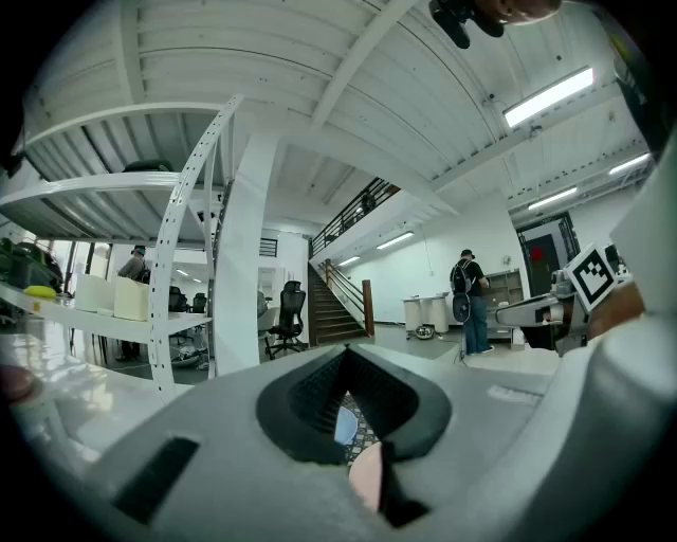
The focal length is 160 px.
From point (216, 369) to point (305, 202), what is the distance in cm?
748.6

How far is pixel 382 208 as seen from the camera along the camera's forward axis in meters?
3.273

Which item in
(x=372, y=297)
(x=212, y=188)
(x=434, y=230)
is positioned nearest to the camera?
(x=212, y=188)

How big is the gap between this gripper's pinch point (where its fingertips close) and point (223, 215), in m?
1.040

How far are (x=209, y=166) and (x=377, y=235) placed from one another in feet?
12.840

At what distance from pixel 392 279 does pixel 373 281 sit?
2.698 ft

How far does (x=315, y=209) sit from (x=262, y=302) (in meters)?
6.474

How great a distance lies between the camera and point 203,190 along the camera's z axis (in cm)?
49.1

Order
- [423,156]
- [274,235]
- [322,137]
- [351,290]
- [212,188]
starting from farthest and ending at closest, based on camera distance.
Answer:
1. [274,235]
2. [351,290]
3. [423,156]
4. [322,137]
5. [212,188]

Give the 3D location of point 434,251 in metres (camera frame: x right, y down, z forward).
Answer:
(2.135, -0.348, 3.501)

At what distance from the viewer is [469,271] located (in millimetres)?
2044

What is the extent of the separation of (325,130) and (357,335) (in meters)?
3.543

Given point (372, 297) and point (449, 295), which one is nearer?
point (449, 295)

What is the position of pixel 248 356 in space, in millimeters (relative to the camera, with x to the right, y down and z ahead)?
(-492, 461, 675)

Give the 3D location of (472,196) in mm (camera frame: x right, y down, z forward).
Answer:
(2540, -1389, 2520)

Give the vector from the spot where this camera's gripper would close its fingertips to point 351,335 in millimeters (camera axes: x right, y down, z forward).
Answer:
(144, 1437, 3156)

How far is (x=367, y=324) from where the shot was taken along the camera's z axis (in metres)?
3.393

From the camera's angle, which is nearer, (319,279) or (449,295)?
(449,295)

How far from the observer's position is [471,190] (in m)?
2.339

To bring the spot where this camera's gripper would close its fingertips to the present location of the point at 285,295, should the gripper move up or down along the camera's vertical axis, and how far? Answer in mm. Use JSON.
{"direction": "down", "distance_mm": 380}

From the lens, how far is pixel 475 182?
2.129 meters

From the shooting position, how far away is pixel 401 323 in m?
4.191

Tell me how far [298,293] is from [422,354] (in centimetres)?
203.4

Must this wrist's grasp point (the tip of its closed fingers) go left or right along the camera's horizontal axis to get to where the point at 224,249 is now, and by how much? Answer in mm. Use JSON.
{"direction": "left", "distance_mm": 623}

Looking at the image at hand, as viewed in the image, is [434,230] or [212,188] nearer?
[212,188]

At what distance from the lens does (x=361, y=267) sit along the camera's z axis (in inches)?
229.73

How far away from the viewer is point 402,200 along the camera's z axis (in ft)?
9.265
